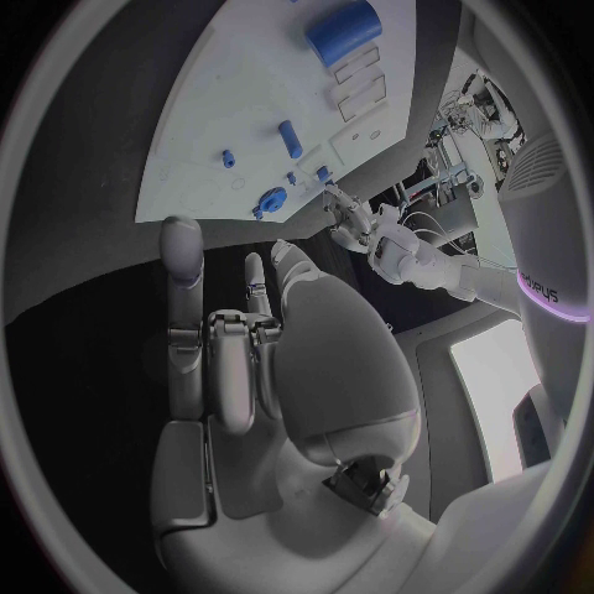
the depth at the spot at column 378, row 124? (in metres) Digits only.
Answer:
0.207
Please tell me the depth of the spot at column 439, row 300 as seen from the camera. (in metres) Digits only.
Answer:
2.063
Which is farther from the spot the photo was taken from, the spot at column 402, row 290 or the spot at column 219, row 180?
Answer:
spot at column 402, row 290
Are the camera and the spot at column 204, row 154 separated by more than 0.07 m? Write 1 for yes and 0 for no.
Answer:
1
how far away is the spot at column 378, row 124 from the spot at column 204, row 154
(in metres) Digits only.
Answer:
0.278
